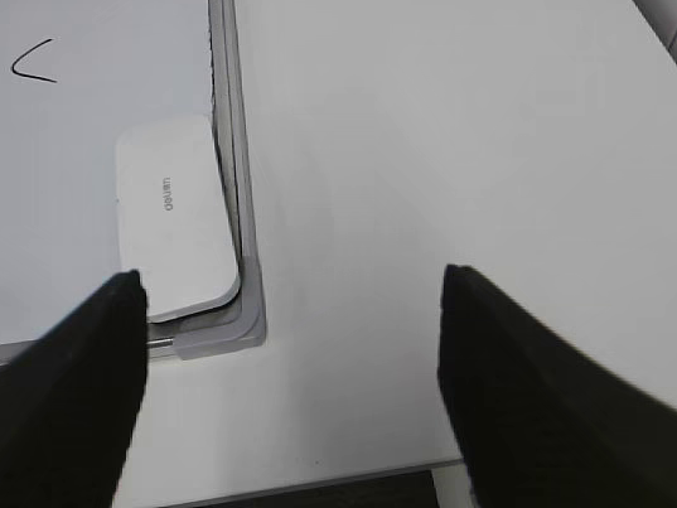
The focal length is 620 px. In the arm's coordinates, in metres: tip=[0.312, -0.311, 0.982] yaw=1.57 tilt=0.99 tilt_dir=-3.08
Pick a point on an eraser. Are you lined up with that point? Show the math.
Eraser: at (174, 214)
Where the gripper would land if lowered vertically: (319, 462)
Error right in the picture: about -0.074 m
Error up in the picture: about 0.122 m
Picture right, in the arm's axes = (cos(yaw), sin(yaw)) = (cos(1.57), sin(1.57)) = (0.001, 1.000)
Picture up, in the arm's axes = (-sin(yaw), cos(yaw)) = (-1.000, 0.001)
Move = error right * picture right + error up * picture up = -0.074 * (0.001, 1.000) + 0.122 * (-1.000, 0.001) = (-0.122, -0.074) m
Target = tip + move = (0.312, -0.311) + (-0.122, -0.074) = (0.190, -0.385) m
Distance to move = sqrt((-0.122)^2 + (-0.074)^2) = 0.143 m
Lined up (within 0.02 m)? 0.143 >= 0.02, so no
